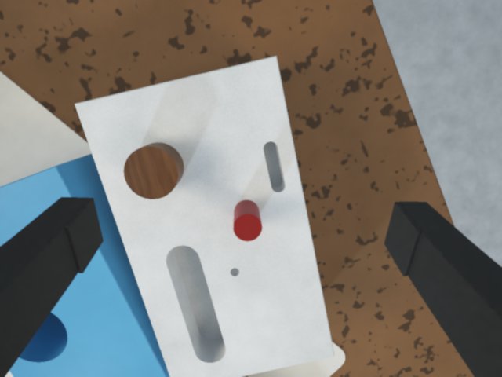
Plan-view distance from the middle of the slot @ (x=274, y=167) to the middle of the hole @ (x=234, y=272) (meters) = 0.060
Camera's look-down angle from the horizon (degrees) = 76
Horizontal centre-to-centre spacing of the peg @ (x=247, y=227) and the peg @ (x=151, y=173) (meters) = 0.049
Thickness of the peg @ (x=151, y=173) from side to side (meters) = 0.024
